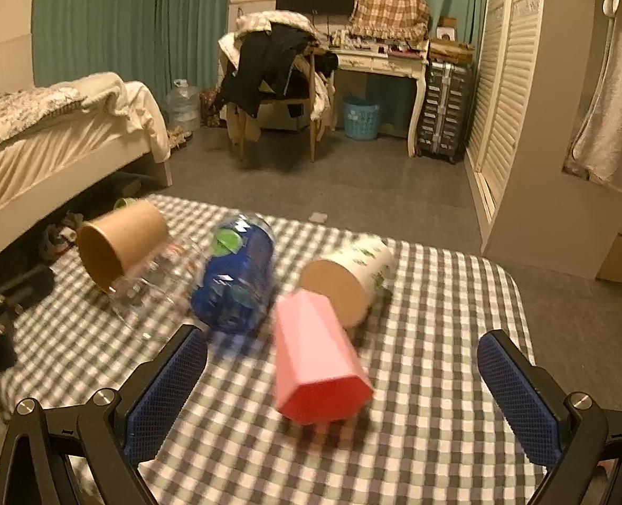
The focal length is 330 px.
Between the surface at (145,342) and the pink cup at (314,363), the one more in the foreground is the pink cup at (314,363).
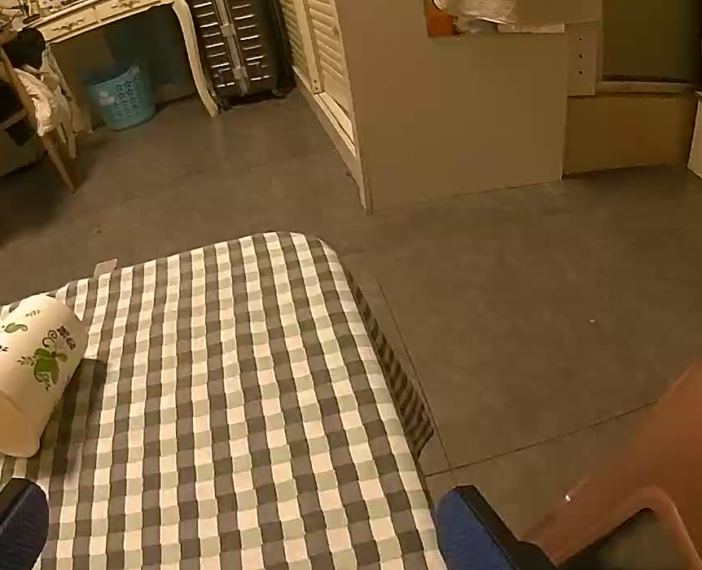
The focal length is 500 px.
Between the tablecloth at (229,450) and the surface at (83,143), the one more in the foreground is the tablecloth at (229,450).
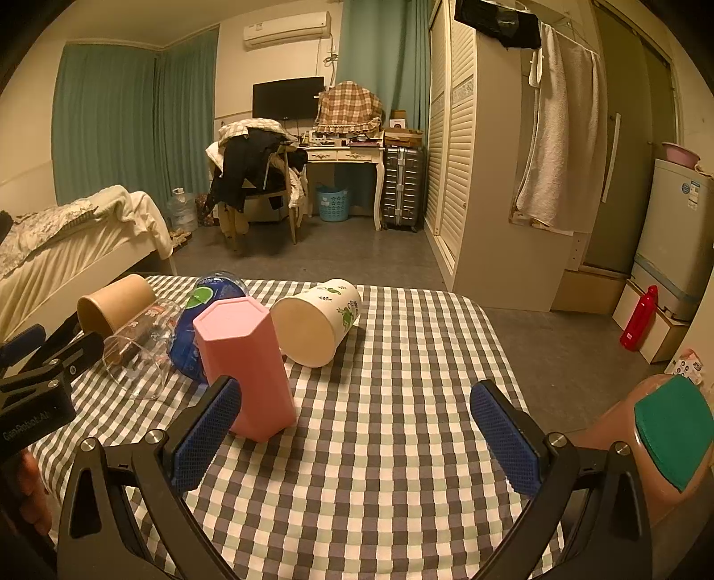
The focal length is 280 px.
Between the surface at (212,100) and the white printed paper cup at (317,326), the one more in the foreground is the white printed paper cup at (317,326).
